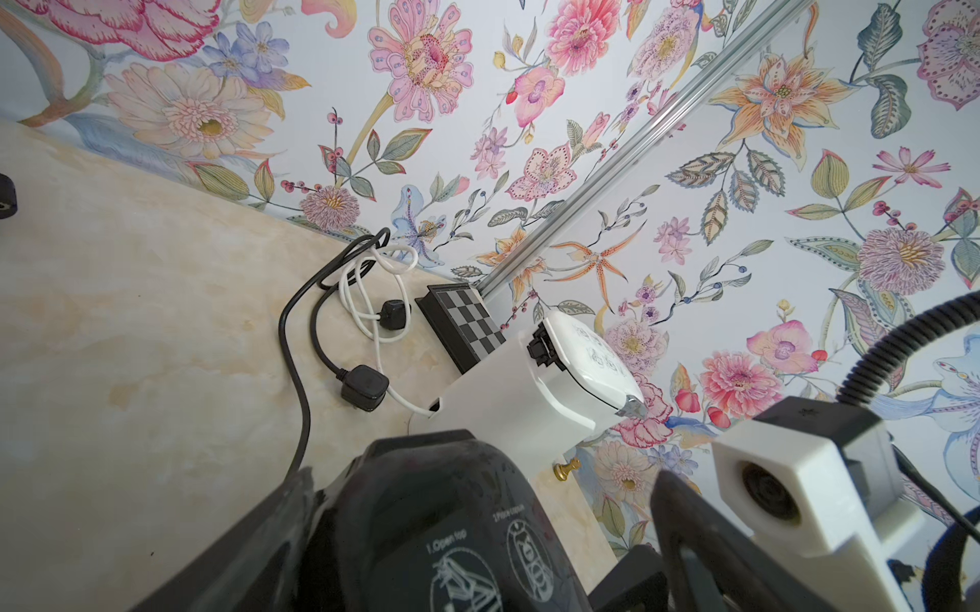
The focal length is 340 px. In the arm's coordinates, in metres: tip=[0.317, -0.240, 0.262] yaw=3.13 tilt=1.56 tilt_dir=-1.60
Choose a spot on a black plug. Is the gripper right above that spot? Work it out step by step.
Black plug: at (393, 309)
Going straight down, the gripper lands: below the image
Error right in the image ≈ 0.019 m
Error up in the image ≈ 0.372 m
Image right, in the arm's axes = (cos(yaw), sin(yaw)) = (cos(3.13), sin(3.13)) = (-1.000, 0.012)
Image up, in the arm's axes = (-sin(yaw), cos(yaw)) = (-0.012, -1.000)
Move = error right · image right + error up · image up = 0.019 · (-1.000, 0.012) + 0.372 · (-0.012, -1.000) = (-0.023, -0.372) m
Goal = tip + move = (0.317, -0.240) + (-0.023, -0.372) = (0.294, -0.612) m
Distance to move = √((-0.023)² + (-0.372)²) = 0.373 m
Lined up (within 0.02 m)? 0.373 ≥ 0.02, so no
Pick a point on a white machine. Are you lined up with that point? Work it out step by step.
White machine: at (553, 387)
Going straight down, the gripper lands: below the image
Error right in the image ≈ 0.146 m
Error up in the image ≈ 0.195 m
Image right, in the arm's axes = (cos(yaw), sin(yaw)) = (cos(3.13), sin(3.13)) = (-1.000, 0.012)
Image up, in the arm's axes = (-sin(yaw), cos(yaw)) = (-0.012, -1.000)
Move = error right · image right + error up · image up = 0.146 · (-1.000, 0.012) + 0.195 · (-0.012, -1.000) = (-0.148, -0.193) m
Goal = tip + move = (0.317, -0.240) + (-0.148, -0.193) = (0.169, -0.433) m
Distance to move = √((-0.148)² + (-0.193)²) = 0.243 m
Lined up (within 0.02 m)? 0.243 ≥ 0.02, so no
